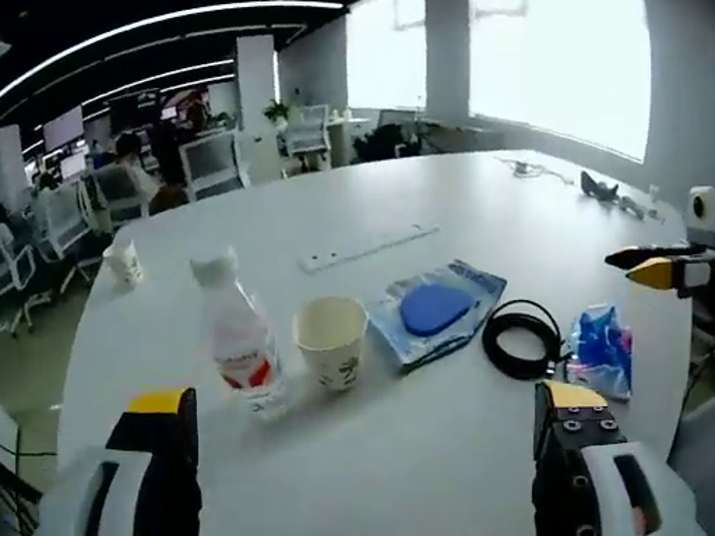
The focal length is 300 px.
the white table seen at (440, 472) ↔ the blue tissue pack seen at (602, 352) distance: 24.1cm
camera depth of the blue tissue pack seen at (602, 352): 25.6cm
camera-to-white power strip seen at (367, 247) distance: 54.7cm
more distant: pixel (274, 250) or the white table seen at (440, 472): pixel (274, 250)
